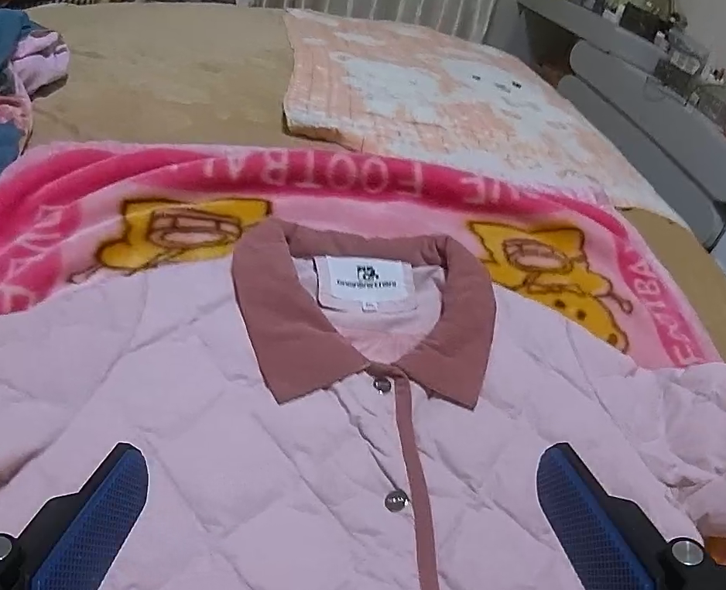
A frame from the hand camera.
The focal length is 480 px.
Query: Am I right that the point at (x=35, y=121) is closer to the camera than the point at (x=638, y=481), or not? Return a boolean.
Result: false
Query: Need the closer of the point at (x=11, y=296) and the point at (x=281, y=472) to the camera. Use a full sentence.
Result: Out of the point at (x=11, y=296) and the point at (x=281, y=472), closest to the camera is the point at (x=281, y=472).
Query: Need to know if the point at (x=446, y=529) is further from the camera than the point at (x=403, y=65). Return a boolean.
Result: false
